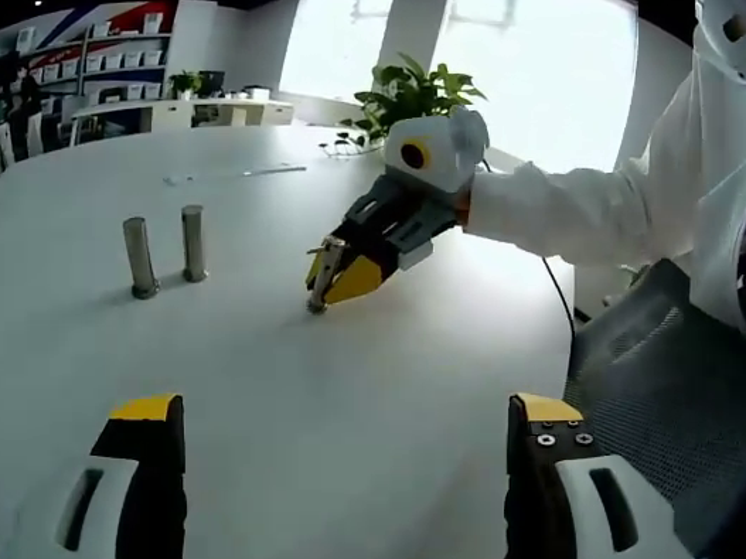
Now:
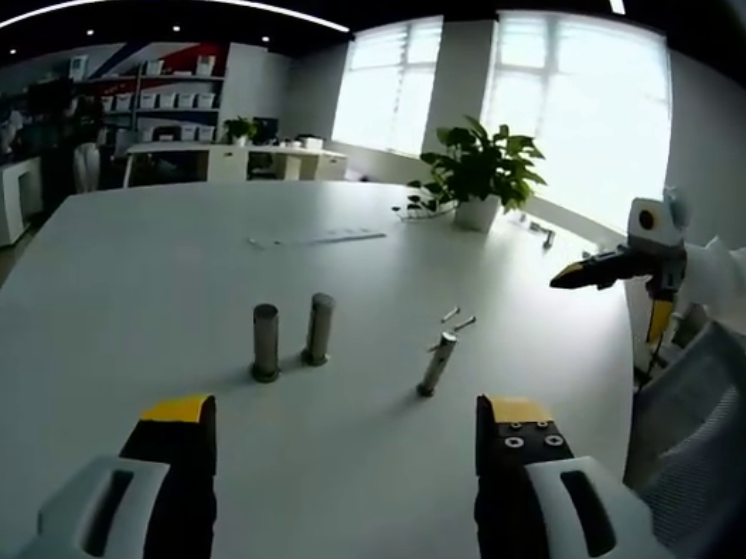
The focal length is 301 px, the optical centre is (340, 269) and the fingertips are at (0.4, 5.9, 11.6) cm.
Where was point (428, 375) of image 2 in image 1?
[312, 284]
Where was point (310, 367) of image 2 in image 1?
[190, 283]
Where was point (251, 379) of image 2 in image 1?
[131, 297]
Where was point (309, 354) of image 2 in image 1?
[187, 271]
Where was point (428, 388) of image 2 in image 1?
[318, 304]
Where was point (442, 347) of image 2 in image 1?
[325, 252]
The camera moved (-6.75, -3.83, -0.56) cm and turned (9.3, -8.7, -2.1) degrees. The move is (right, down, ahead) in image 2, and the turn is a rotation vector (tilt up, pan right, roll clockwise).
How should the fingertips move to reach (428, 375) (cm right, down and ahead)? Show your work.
Match in image 1: (312, 284)
Lens distortion: too large to triangulate
Depth by eye ≈ 23.8 cm
Right of the camera ≈ 7.5 cm
Down from the camera ≈ 9.1 cm
Offset = (right, down, depth) - fingertips = (7.5, 9.1, 23.8) - (0.4, 5.9, 11.6) = (7.1, 3.2, 12.2) cm
Between the fingers? no
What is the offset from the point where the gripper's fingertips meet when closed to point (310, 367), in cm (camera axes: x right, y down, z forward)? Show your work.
Match in image 1: (190, 283)
Lens distortion: too large to triangulate
Depth by eye ≈ 25.9 cm
Right of the camera ≈ -2.7 cm
Down from the camera ≈ 8.8 cm
Offset = (right, down, depth) - fingertips = (-2.7, 8.8, 25.9) - (0.4, 5.9, 11.6) = (-3.1, 2.9, 14.3) cm
Between the fingers? no
